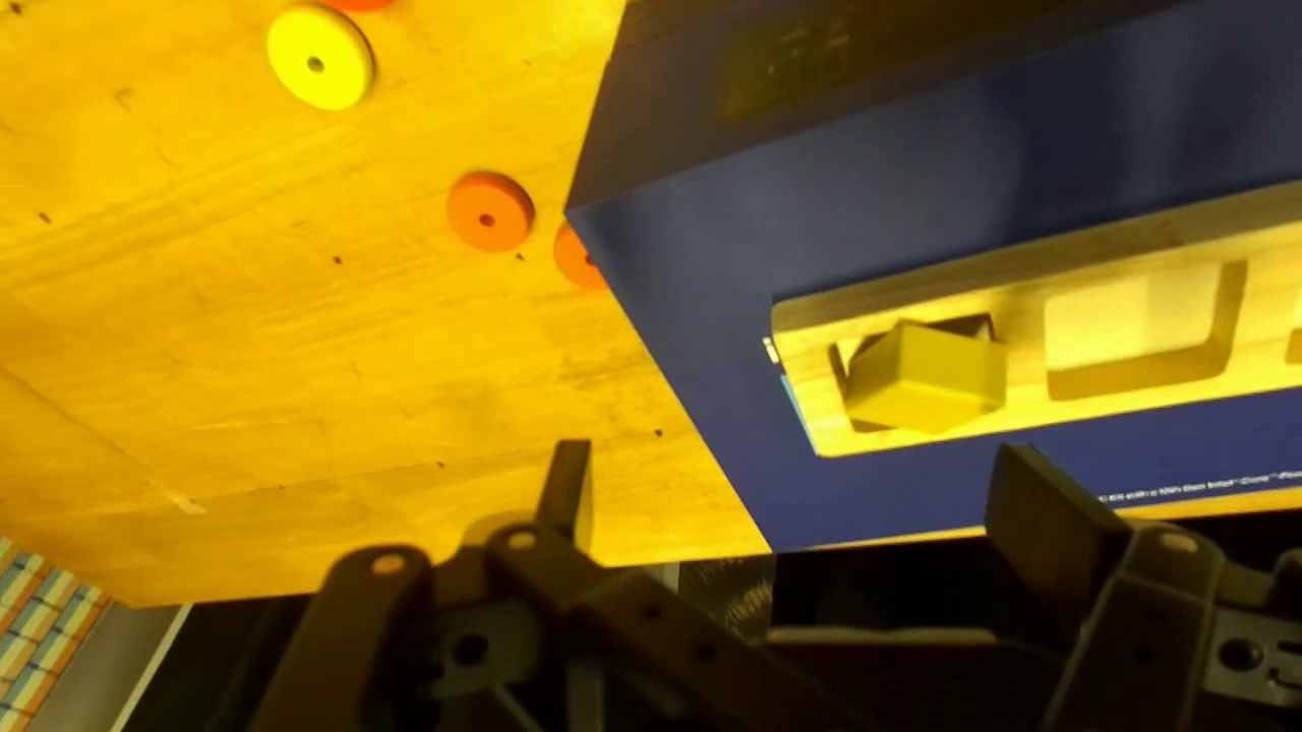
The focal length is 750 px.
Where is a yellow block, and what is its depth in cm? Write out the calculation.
Position in the image: (931, 376)
Opposite edges: (847, 370), (1005, 387)
Span in pixels = √((1005 - 847)² + (387 - 370)²) = 159 px
Real span ≈ 3.8 cm
Depth = focal length · real span / span in pixels = 750 · 3.8 / 159 = 17.9 cm
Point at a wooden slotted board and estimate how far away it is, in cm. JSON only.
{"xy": [1026, 350], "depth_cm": 18.7}
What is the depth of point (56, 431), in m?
0.517
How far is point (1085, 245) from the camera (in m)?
0.170
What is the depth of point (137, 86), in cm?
31.1
